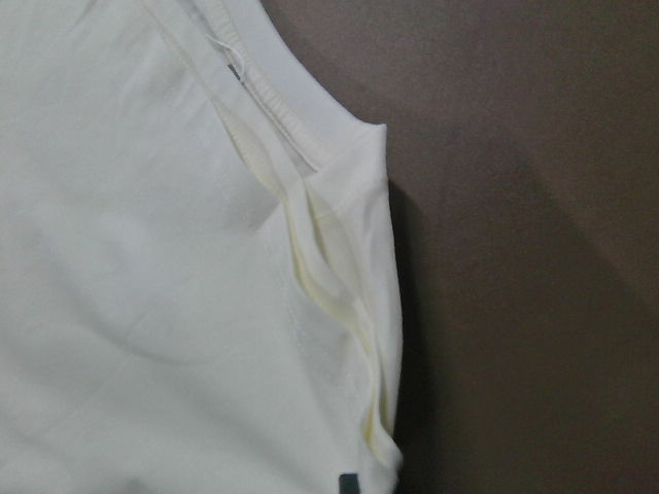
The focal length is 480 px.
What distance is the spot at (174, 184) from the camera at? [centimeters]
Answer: 24 centimeters
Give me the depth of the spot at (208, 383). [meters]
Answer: 0.23 meters
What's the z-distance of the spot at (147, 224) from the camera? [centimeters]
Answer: 24 centimeters
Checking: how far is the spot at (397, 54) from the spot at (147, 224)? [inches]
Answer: 6 inches
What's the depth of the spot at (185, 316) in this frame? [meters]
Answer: 0.23 meters
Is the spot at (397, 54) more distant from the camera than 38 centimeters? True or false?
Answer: False
